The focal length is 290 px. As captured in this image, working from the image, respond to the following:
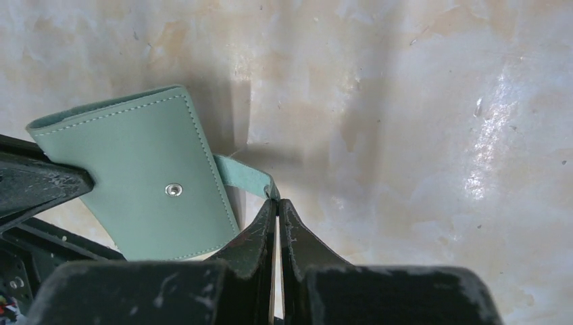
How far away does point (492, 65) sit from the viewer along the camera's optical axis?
12.0 centimetres

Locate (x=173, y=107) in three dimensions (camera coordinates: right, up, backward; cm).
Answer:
(-5.8, 2.9, -15.0)

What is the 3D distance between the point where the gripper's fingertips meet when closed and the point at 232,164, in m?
0.041

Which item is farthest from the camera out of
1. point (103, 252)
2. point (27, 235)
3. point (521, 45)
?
point (27, 235)

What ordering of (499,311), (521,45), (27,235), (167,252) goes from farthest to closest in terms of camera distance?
(27,235), (167,252), (499,311), (521,45)

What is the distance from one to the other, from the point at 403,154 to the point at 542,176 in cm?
5.7

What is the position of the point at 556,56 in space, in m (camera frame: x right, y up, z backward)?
(0.104, 0.042, -0.112)

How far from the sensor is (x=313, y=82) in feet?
0.487

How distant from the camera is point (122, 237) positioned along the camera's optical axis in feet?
0.588

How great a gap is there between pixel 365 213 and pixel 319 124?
0.054 m

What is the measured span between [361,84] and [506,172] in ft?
0.249

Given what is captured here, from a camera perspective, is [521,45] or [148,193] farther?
[148,193]

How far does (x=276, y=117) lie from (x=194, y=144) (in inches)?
1.87

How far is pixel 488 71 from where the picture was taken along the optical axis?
0.396 ft

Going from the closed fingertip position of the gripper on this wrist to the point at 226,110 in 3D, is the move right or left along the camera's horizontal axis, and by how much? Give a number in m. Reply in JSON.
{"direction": "left", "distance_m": 0.032}

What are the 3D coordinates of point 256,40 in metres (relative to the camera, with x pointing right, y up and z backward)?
(-0.016, 0.065, -0.153)

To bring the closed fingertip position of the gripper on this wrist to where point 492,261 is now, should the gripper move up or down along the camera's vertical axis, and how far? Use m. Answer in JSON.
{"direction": "down", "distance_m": 0.027}

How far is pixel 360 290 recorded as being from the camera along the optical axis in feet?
0.102

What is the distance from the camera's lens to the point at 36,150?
14.6cm

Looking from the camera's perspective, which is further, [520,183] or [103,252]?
[103,252]

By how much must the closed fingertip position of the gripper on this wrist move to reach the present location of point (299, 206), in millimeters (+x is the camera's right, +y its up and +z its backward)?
(12, -5, -24)

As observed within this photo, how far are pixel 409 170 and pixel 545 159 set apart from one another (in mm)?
54

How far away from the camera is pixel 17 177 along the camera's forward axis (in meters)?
0.138

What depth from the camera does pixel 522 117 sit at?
0.397 ft

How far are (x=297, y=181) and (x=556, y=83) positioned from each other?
12.2 centimetres

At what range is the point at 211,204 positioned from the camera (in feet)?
0.584
